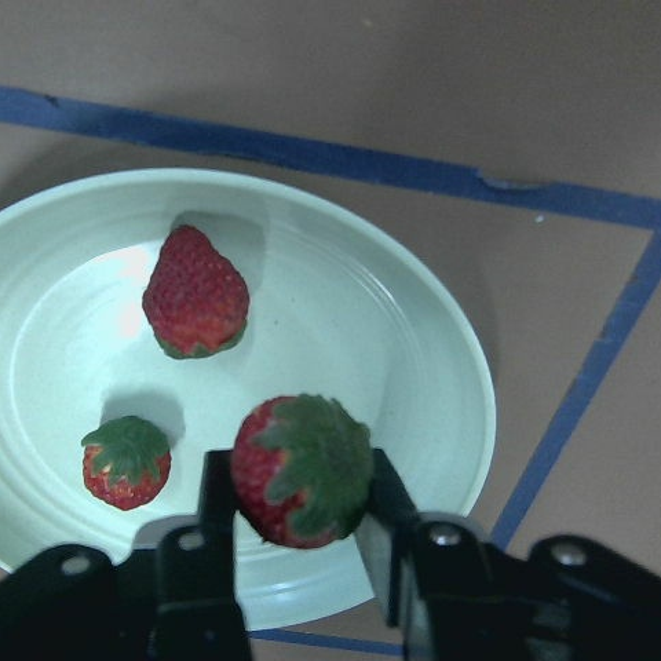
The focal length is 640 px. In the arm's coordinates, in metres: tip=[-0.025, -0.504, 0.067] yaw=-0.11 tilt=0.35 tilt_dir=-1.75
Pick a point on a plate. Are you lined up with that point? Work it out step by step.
Plate: pixel (25, 344)
Going straight down, the gripper lands at: (295, 344)
Error right in the image ≈ -0.090 m
Error up in the image ≈ 0.001 m
Image right, in the arm's axes = (cos(yaw), sin(yaw)) = (cos(-0.11), sin(-0.11)) = (0.994, -0.110)
Image up, in the arm's axes = (-sin(yaw), cos(yaw)) = (0.110, 0.994)
Move = error right * image right + error up * image up = -0.090 * (0.994, -0.110) + 0.001 * (0.110, 0.994) = (-0.089, 0.011) m
New position = tip + move = (-0.025, -0.504) + (-0.089, 0.011) = (-0.114, -0.493) m
Length of the move = sqrt((-0.089)^2 + 0.011^2) = 0.090 m
Lined up (within 0.02 m)? 0.090 >= 0.02, so no
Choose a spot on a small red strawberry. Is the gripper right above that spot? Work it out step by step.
Small red strawberry: pixel (196, 296)
Going straight down, the gripper lands at: (295, 344)
Error right in the image ≈ -0.029 m
Error up in the image ≈ 0.031 m
Image right, in the arm's axes = (cos(yaw), sin(yaw)) = (cos(-0.11), sin(-0.11)) = (0.994, -0.110)
Image up, in the arm's axes = (-sin(yaw), cos(yaw)) = (0.110, 0.994)
Move = error right * image right + error up * image up = -0.029 * (0.994, -0.110) + 0.031 * (0.110, 0.994) = (-0.025, 0.034) m
New position = tip + move = (-0.025, -0.504) + (-0.025, 0.034) = (-0.050, -0.470) m
Length of the move = sqrt((-0.025)^2 + 0.034^2) = 0.042 m
Lined up (within 0.02 m)? 0.042 >= 0.02, so no
